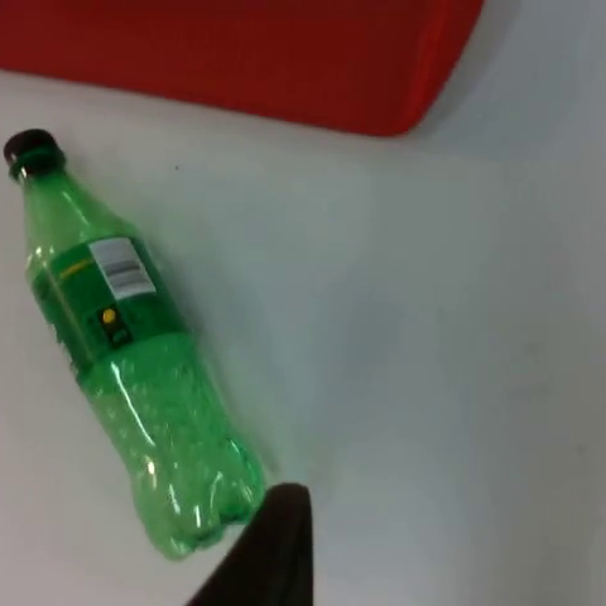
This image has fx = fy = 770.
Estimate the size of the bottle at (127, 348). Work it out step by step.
Real size ~ 24.9 cm
Endpoints: (20, 133), (221, 535)
Size in pixels = sqrt((221 - 20)**2 + (535 - 133)**2) = 449 px
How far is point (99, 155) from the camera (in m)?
0.47
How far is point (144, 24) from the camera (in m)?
0.49
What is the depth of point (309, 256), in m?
0.44
